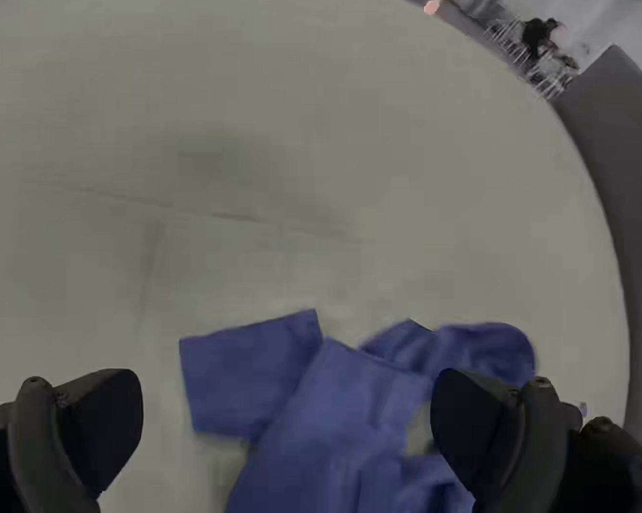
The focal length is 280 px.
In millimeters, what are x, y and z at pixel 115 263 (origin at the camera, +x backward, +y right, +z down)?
(-140, -127, 6)

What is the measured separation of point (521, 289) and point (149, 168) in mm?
391

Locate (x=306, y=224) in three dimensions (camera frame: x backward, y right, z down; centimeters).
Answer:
(-19.7, -1.1, -2.3)

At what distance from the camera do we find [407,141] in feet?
0.90

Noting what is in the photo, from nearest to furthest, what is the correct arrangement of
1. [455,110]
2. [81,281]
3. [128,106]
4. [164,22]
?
[81,281], [128,106], [164,22], [455,110]

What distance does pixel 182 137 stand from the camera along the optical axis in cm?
18.3

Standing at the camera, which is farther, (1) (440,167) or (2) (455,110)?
(2) (455,110)

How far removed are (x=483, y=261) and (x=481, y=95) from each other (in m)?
0.40

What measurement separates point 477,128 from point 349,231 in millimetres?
327

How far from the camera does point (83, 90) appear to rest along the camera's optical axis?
0.16 meters

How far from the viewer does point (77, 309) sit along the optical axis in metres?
0.12

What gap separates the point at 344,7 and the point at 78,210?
1.806 ft

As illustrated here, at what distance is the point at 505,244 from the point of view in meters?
0.28

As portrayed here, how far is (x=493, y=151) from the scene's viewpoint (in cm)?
35.5

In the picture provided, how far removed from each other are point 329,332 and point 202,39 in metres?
0.33

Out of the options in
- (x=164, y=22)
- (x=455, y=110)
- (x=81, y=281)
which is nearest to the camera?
(x=81, y=281)

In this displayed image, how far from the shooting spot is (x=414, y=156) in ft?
0.89

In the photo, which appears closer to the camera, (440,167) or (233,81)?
(233,81)

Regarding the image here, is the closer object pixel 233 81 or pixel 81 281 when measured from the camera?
pixel 81 281

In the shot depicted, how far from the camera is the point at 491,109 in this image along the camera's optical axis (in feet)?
1.40

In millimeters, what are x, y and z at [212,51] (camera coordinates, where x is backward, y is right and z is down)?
(-226, -111, -222)

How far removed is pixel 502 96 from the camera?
497 millimetres

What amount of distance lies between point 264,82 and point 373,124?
120mm
